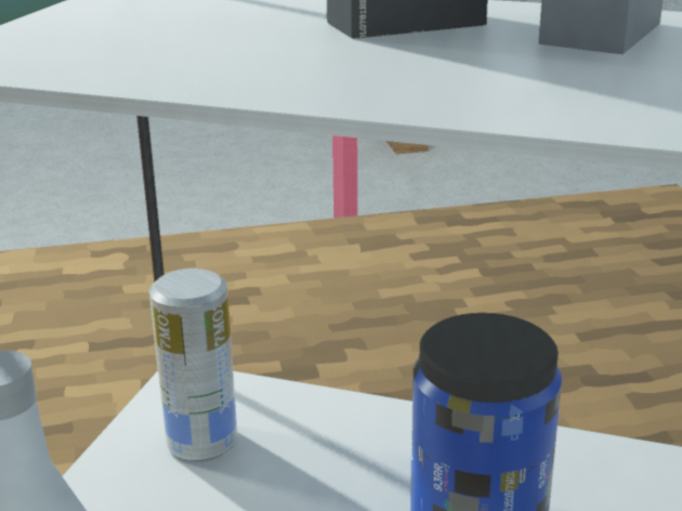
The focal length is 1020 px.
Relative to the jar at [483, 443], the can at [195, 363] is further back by 5 inches.
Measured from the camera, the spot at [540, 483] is 24 inches away.
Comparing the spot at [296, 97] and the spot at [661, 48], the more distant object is the spot at [661, 48].
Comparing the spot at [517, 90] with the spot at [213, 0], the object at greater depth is the spot at [213, 0].
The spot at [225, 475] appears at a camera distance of 29 inches.
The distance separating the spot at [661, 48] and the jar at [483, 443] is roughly 9 inches.
